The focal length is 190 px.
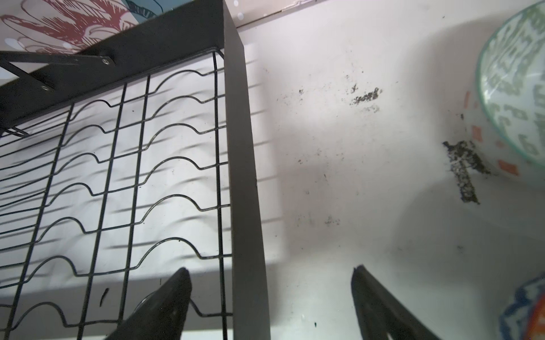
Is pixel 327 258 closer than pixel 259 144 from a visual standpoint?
Yes

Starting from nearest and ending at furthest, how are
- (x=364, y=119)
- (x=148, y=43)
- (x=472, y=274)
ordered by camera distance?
(x=472, y=274)
(x=364, y=119)
(x=148, y=43)

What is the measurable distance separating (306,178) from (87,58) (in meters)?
0.269

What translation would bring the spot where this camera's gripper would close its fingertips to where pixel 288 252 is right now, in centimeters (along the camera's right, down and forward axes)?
(1.5, 1.6, 6.3)

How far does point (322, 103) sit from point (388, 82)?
0.206ft

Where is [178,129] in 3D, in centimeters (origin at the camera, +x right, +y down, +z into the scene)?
(-10.6, -4.0, 21.9)

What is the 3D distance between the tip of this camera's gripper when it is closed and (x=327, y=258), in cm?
7.3

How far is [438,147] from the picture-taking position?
15.3 centimetres

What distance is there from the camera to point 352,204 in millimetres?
156

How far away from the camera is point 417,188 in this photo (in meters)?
0.148

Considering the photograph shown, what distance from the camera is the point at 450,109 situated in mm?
159

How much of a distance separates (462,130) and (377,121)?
0.062m

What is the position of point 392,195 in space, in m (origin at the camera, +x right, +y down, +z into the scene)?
(0.095, 0.021, 0.151)

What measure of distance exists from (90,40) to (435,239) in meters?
0.485

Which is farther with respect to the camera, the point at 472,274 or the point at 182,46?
the point at 182,46

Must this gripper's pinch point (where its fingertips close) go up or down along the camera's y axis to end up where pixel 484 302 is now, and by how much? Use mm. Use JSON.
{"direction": "down", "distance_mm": 29}

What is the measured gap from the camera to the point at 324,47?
0.701 ft

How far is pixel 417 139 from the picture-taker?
0.521 feet

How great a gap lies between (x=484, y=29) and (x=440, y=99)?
0.079 meters

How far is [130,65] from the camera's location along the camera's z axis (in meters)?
0.226

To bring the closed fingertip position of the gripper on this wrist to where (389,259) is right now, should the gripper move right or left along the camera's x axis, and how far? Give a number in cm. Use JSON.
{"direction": "right", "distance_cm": 8.7}

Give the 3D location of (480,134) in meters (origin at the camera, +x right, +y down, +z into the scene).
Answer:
(0.123, -0.018, 0.113)

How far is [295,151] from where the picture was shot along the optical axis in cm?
18.3

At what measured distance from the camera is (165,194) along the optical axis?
192 millimetres

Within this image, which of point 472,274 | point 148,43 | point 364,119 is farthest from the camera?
point 148,43

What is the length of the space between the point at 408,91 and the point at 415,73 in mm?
20

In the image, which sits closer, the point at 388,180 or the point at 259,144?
the point at 388,180
